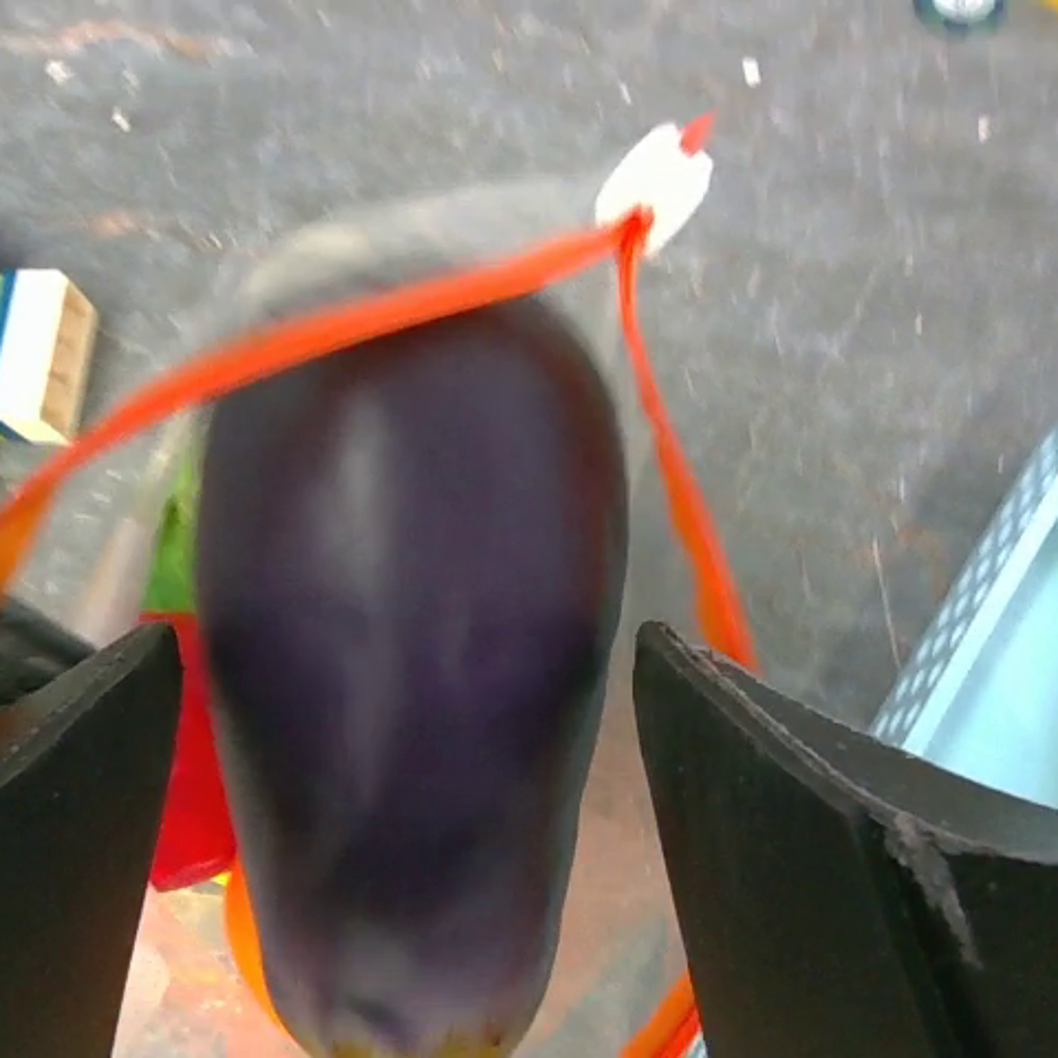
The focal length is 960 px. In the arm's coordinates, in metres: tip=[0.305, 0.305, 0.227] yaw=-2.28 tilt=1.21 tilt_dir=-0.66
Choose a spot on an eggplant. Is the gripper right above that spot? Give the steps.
Eggplant: pixel (402, 662)
Spot straight below the gripper: (406, 639)
Offset right in the picture: about 0.002 m
Offset up in the picture: about -0.007 m
Picture right, in the arm's axes = (cos(yaw), sin(yaw)) = (cos(-2.28), sin(-2.28)) = (-0.651, -0.759)
Picture up, in the arm's axes = (-sin(yaw), cos(yaw)) = (0.759, -0.651)
Move = offset right * picture right + offset up * picture up = 0.002 * (-0.651, -0.759) + (-0.007) * (0.759, -0.651) = (-0.007, 0.003) m
New position = tip + move = (0.305, 0.305) + (-0.007, 0.003) = (0.298, 0.308) m
Distance to move = sqrt((-0.007)^2 + 0.003^2) = 0.008 m
Lined up (within 0.02 m)? 0.008 < 0.02, so yes
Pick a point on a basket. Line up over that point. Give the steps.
Basket: pixel (1008, 552)
Spot straight below the gripper: (406, 639)
Offset right in the picture: about 0.161 m
Offset up in the picture: about 0.051 m
Picture right, in the arm's axes = (cos(yaw), sin(yaw)) = (cos(-2.28), sin(-2.28)) = (-0.651, -0.759)
Picture up, in the arm's axes = (-sin(yaw), cos(yaw)) = (0.759, -0.651)
Move = offset right * picture right + offset up * picture up = 0.161 * (-0.651, -0.759) + 0.051 * (0.759, -0.651) = (-0.066, -0.155) m
New position = tip + move = (0.305, 0.305) + (-0.066, -0.155) = (0.239, 0.150) m
Distance to move = sqrt((-0.066)^2 + (-0.155)^2) = 0.168 m
Lined up to begin with (within 0.02 m)? 0.168 >= 0.02, so no
